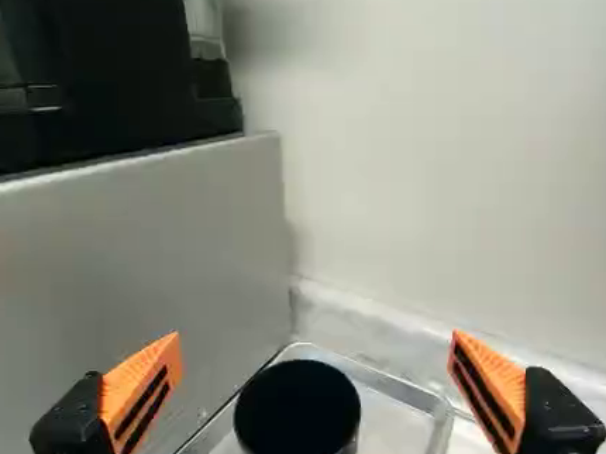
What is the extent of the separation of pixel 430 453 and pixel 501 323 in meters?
0.167

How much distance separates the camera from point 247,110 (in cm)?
48.7

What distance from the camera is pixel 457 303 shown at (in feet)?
1.316

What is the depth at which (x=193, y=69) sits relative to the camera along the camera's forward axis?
316 mm

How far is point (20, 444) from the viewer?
0.690ft

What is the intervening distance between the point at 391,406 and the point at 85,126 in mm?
425

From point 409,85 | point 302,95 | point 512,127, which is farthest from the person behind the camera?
point 302,95

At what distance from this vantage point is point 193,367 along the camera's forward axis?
325 millimetres

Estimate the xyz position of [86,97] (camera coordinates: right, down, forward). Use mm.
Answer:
(-148, -87, 244)

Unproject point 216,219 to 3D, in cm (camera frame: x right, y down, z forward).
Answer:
(-8.2, -0.6, 32.4)

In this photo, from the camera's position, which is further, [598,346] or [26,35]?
[598,346]

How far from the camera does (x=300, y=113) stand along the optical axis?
1.449ft

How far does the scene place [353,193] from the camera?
435mm

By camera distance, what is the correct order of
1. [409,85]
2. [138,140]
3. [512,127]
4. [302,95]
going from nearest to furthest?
[138,140] → [512,127] → [409,85] → [302,95]

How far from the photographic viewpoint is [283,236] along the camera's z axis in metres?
0.419

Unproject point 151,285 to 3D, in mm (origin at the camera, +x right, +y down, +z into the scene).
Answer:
(-124, 49, 275)

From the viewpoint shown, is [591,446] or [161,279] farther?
[161,279]

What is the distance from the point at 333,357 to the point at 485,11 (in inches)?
16.63

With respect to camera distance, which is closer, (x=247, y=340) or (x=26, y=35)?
(x=26, y=35)

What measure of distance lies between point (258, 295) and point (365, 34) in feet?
1.004

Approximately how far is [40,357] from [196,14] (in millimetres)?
312

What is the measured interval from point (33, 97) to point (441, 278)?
16.11 inches

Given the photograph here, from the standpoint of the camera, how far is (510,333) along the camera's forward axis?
37.5 cm
